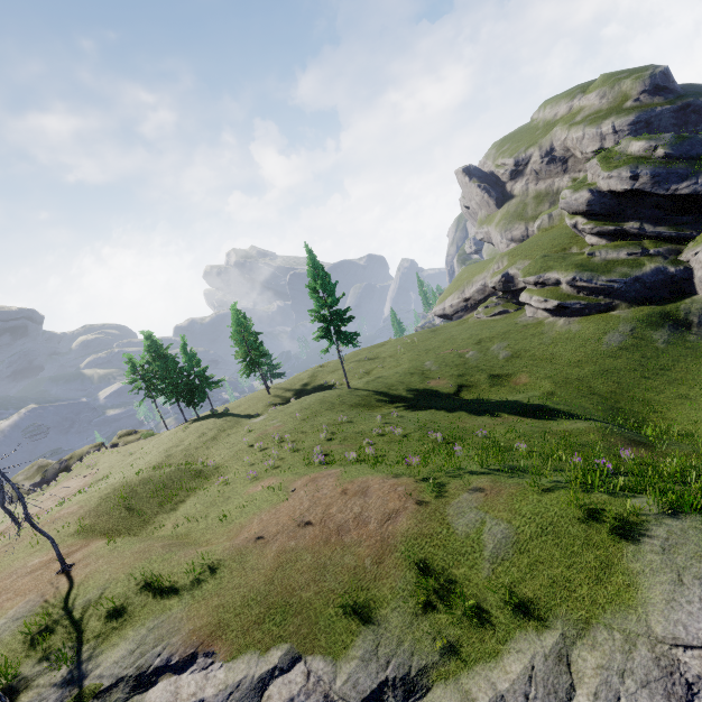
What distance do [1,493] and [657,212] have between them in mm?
60177

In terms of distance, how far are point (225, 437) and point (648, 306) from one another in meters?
41.3

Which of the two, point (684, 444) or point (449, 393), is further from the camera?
point (449, 393)

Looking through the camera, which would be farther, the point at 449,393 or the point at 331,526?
the point at 449,393

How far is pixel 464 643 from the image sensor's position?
878 centimetres

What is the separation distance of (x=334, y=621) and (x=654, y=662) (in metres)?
7.33

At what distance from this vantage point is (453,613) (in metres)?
9.35

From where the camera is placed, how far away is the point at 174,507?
2123cm

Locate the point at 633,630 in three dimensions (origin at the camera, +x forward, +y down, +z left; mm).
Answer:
(7554, 5873, -5903)

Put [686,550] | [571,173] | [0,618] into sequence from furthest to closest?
[571,173] → [0,618] → [686,550]

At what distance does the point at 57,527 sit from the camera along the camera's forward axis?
65.0ft

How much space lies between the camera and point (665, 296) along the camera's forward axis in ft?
114

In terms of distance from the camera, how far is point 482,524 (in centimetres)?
1114

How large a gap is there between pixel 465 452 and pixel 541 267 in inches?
1237

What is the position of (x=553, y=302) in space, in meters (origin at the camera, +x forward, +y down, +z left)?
(38.73, -5.19, -21.71)

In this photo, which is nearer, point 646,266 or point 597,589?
point 597,589

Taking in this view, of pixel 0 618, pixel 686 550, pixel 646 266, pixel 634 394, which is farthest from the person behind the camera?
pixel 646 266

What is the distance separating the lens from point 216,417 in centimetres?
3914

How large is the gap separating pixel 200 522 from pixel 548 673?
1623cm

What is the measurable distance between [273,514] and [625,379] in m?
28.4

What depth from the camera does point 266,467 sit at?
2273 centimetres

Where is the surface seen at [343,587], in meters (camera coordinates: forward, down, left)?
(11.15, 7.35, 0.24)

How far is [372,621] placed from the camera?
10.0m
